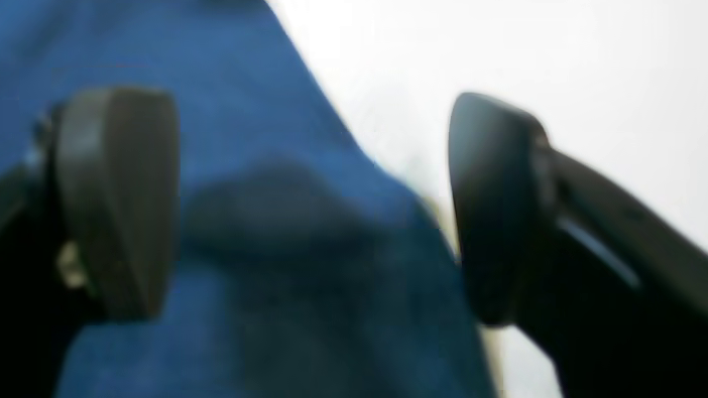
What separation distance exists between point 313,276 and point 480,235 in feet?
0.166

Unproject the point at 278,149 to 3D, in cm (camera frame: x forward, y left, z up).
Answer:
(13.5, 1.9, 1.2)

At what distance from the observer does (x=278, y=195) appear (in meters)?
0.133

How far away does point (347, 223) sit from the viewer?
13.2 cm

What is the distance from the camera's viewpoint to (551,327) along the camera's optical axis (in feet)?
0.276

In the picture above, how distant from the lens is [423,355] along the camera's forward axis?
5.22 inches

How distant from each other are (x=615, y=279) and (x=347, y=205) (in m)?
0.071

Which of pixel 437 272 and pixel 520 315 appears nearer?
pixel 520 315

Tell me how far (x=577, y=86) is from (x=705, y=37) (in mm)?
32

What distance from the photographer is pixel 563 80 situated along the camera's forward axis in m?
0.134

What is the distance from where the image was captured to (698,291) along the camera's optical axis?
0.205ft

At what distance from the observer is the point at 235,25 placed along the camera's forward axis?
0.140 metres

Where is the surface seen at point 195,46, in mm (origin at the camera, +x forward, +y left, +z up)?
(141, 42, 40)

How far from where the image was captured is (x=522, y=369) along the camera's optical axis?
0.130 metres

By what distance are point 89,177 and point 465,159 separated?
63 millimetres

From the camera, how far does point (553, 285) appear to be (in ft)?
0.268

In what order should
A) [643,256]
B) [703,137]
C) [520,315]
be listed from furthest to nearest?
[703,137], [520,315], [643,256]

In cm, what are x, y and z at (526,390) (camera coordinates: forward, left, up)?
(12.9, -3.8, -4.3)

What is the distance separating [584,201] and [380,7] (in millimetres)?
81

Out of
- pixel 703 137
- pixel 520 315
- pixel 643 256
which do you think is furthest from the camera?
pixel 703 137

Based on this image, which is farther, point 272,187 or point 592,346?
point 272,187

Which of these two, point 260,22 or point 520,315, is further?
point 260,22

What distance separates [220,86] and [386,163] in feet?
0.155
